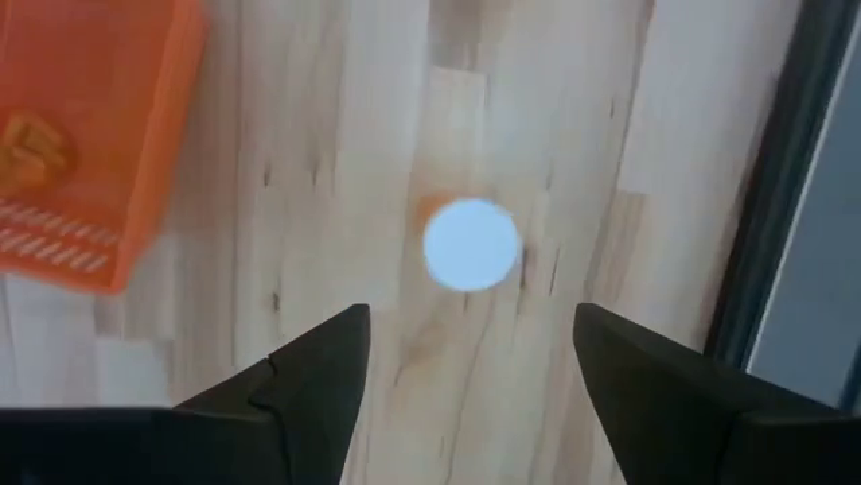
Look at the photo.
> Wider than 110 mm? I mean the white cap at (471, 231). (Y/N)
N
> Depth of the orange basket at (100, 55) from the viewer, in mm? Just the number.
221
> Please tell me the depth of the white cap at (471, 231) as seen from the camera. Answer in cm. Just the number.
20.1
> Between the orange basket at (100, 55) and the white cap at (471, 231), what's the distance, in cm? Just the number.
21.0
